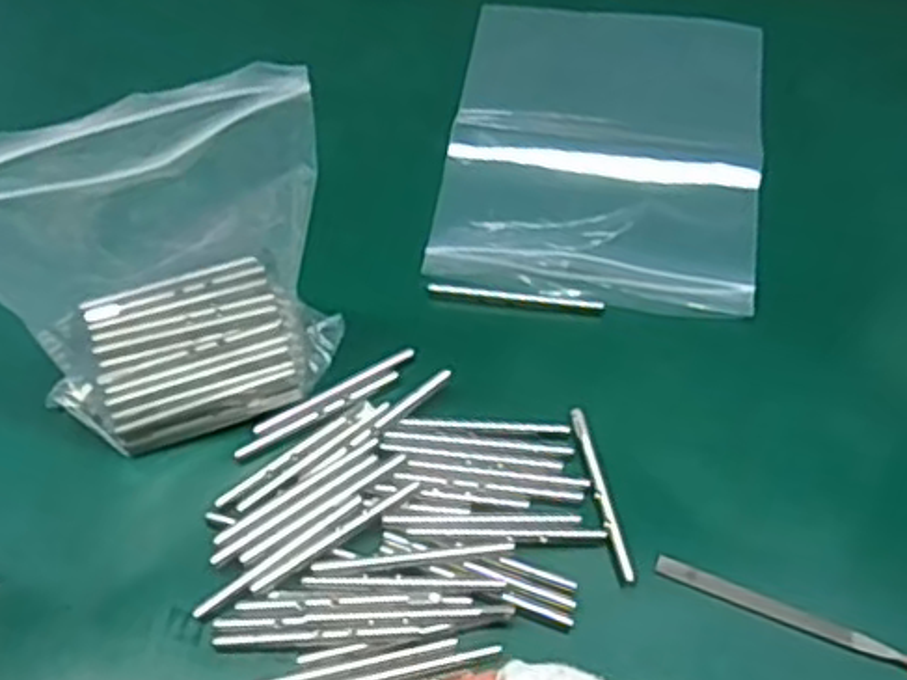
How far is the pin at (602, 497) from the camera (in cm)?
41.9
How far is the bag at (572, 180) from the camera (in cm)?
52.2
